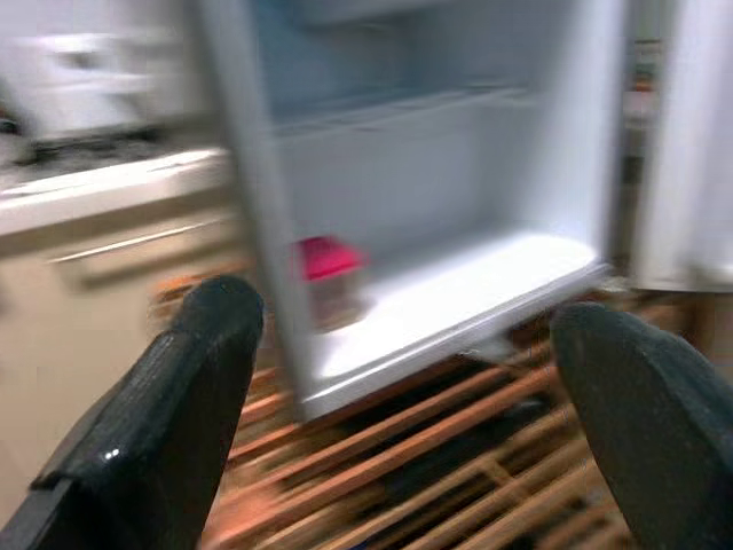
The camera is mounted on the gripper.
What's the distance to point x=20, y=186 from the camera position?
Roughly 0.658 m from the viewpoint.
checking depth order, point x=703, y=400 or the pink lid near x=329, y=257 nearer the camera?
point x=703, y=400
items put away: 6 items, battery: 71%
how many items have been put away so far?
6 items have been put away.
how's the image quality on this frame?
Heavy motion blur, bright cabinet floor
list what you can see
Two dark gripper fingers, a white cabinet with shelves, a container, wooden slats, and a counter with a drawer.
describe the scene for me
The gripper is facing an open white cabinet, with its two dark fingers in the foreground. Inside is a clear container with a bright pinkish-red top, and below is a slatted wooden surface. A pale counter and drawer front sit off to the left.
how far between point x=632, y=147 and the pink lid near x=329, y=257
Around 0.325 m, point to point.
Okay, point x=632, y=147 versus point x=29, y=293: which one's closer to the camera?
Point x=632, y=147 is nearer the lens.
